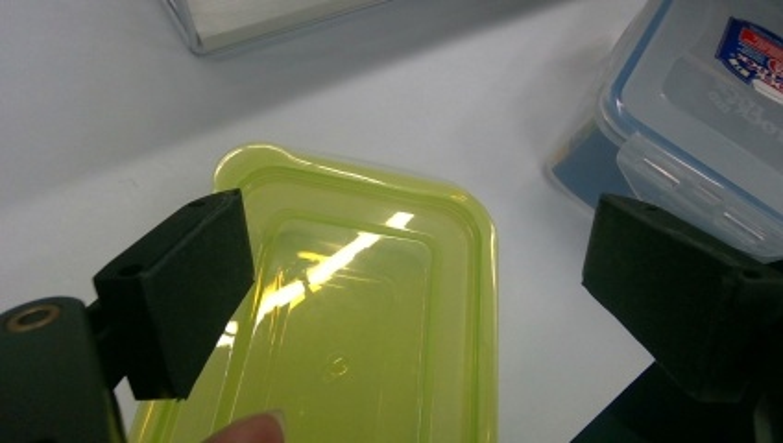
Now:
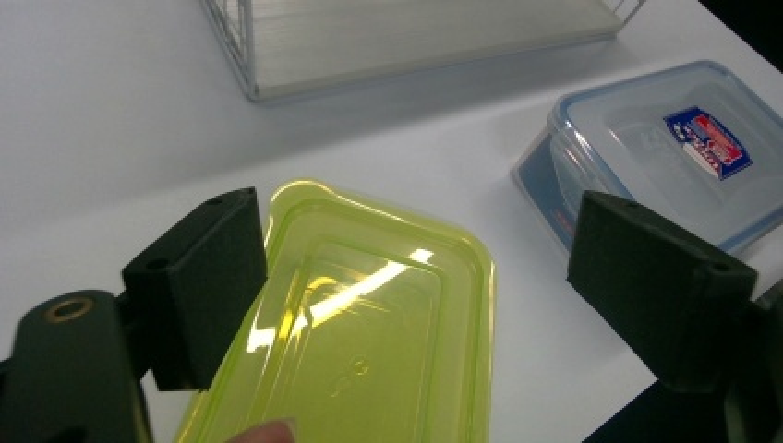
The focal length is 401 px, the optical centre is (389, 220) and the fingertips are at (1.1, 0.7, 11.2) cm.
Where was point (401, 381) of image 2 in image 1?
[395, 363]
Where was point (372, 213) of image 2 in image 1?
[342, 177]
